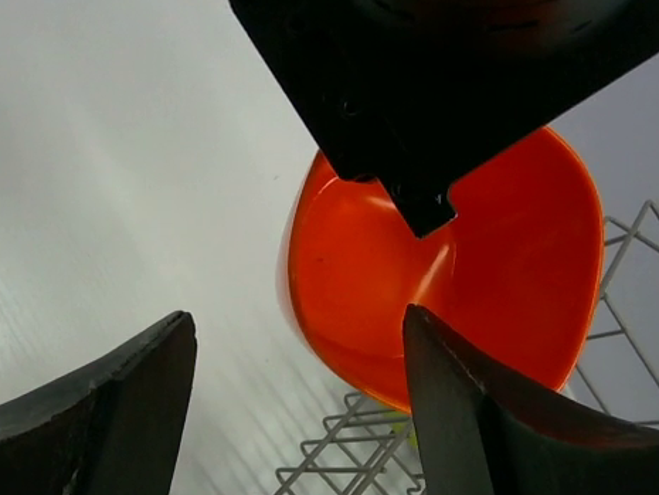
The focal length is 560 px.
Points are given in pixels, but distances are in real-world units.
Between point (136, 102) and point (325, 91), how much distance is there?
16.40 inches

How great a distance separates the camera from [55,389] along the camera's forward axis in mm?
91

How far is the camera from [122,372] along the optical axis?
9.7 cm

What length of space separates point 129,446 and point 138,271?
14.17 inches

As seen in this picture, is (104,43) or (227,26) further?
(227,26)

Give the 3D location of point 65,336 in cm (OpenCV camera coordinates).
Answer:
(-18.6, 6.3, 39.1)

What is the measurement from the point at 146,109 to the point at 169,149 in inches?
1.61

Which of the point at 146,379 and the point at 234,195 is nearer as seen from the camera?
the point at 146,379

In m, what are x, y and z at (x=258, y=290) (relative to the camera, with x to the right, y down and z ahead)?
(-0.063, 0.038, 0.496)

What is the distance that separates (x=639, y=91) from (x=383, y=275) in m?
0.457

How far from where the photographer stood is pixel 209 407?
435 mm

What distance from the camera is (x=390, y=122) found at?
11.3cm

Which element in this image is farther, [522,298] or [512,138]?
[522,298]

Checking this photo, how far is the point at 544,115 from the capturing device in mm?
105

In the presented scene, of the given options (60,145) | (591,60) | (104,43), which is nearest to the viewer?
(591,60)

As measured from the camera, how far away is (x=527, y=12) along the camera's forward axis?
7.7cm

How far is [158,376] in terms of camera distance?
0.114m

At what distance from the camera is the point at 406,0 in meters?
0.081

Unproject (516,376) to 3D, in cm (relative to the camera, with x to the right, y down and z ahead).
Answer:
(3.2, 2.2, 9.6)

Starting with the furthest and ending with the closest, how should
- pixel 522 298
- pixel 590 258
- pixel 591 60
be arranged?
pixel 522 298 > pixel 590 258 > pixel 591 60

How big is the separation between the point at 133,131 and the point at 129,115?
15mm

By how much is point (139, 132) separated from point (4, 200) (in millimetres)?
126

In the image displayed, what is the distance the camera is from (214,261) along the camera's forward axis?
479mm
